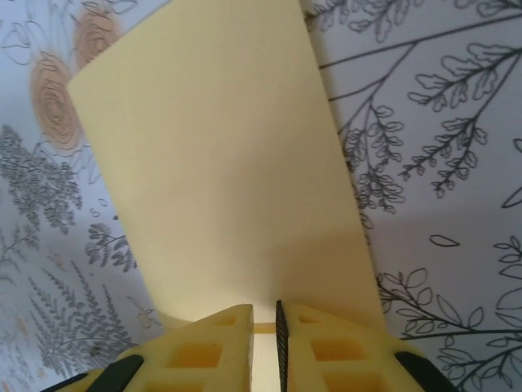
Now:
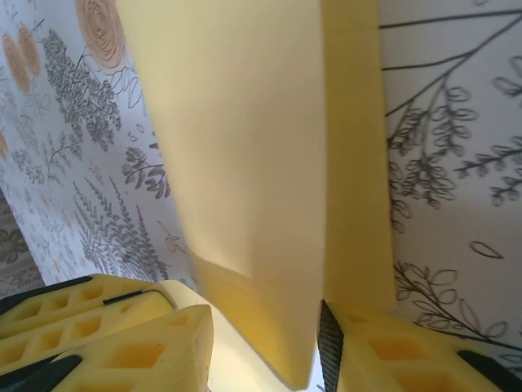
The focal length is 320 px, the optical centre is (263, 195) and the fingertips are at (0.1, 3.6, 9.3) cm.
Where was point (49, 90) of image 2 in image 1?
[2, 184]
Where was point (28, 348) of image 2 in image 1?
out of view
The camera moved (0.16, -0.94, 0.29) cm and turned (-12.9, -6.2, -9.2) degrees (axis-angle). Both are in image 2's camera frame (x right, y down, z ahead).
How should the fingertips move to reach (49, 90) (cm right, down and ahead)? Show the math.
In image 1: (2, 184)
Lens distortion: small
With the camera's turn undone = (2, 184) rotated by (12.9, 6.2, 9.2) degrees = (55, 76)
Parallax in y = 76 - 90 = -14 px
Pixels from centre = 76 - 195 = -119 px
Depth = (focal length · move down - pixels from centre · move ahead) / parallax = (320 · (-0.94) - (-119) · 0.29) / (-14) = (-300.8 - (-34.51)) / (-14) = -266.29 / (-14) = 19.0 cm
Right of the camera ≈ -12.9 cm
Down from the camera ≈ -6.4 cm
Offset = (right, down, depth) - fingertips = (-12.9, -6.4, 19.0) - (0.1, 3.6, 9.3) = (-13.0, -10.0, 9.7) cm
Would closing now pinch that exact spot? no
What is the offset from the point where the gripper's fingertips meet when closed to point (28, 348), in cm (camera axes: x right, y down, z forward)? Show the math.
In image 1: out of view, so can't triangulate
Depth by eye ≈ 10.8 cm
Right of the camera ≈ -8.1 cm
Down from the camera ≈ 5.2 cm
Offset = (right, down, depth) - fingertips = (-8.1, 5.2, 10.8) - (0.1, 3.6, 9.3) = (-8.2, 1.6, 1.5) cm
Would closing now pinch that exact spot? no
